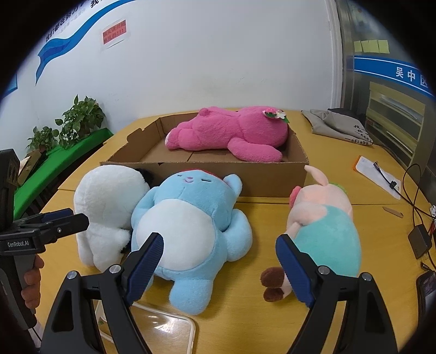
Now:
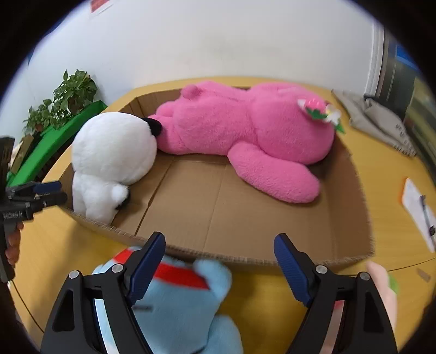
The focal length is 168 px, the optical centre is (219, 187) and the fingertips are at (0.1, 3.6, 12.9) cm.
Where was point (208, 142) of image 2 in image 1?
[216, 138]
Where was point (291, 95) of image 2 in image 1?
[260, 109]
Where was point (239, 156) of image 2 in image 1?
[233, 144]
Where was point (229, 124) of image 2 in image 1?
[227, 127]
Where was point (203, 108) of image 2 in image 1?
[212, 120]
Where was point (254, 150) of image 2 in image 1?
[242, 141]
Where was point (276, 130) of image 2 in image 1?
[252, 128]
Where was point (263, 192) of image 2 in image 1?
[248, 161]
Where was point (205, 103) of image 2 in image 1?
[213, 118]
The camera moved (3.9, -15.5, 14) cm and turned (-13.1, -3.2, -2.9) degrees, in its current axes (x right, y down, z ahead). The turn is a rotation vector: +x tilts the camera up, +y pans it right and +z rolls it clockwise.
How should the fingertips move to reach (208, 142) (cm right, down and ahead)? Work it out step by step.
In image 1: (216, 138)
Lens distortion: small
With the camera's turn undone = (216, 138) rotated by (13.1, 3.2, 2.9) degrees = (229, 93)
Parallax in y = 93 - 142 = -49 px
Pixels from centre = 93 - 187 = -94 px
Depth = (focal length * move down - pixels from centre * move ahead) / parallax = (168 * (-15.5) - (-94) * 14) / (-49) = (-2604 - (-1316)) / (-49) = -1288 / (-49) = 26.3 cm
Right of the camera ~ -1.7 cm
Down from the camera ~ -7.4 cm
Offset = (right, down, depth) - fingertips = (-1.7, -7.4, 26.3) - (0.1, 3.6, 12.9) = (-1.8, -11.0, 13.4) cm
Would closing now pinch that exact spot? no
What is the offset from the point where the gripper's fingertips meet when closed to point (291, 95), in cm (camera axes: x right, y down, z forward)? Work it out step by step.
In image 1: (260, 109)
Lens distortion: significant, but it mostly cancels in the depth
With the camera's turn undone = (260, 109) rotated by (13.1, 3.2, 2.9) degrees = (283, 57)
Parallax in y = 57 - 95 = -38 px
Pixels from centre = 57 - 187 = -130 px
Depth = (focal length * move down - pixels from centre * move ahead) / parallax = (168 * (-15.5) - (-130) * 14) / (-38) = (-2604 - (-1820)) / (-38) = -784 / (-38) = 20.6 cm
Right of the camera ~ 10.9 cm
Down from the camera ~ -13.8 cm
Offset = (right, down, depth) - fingertips = (10.9, -13.8, 20.6) - (0.1, 3.6, 12.9) = (10.8, -17.4, 7.7) cm
Would closing now pinch that exact spot? no
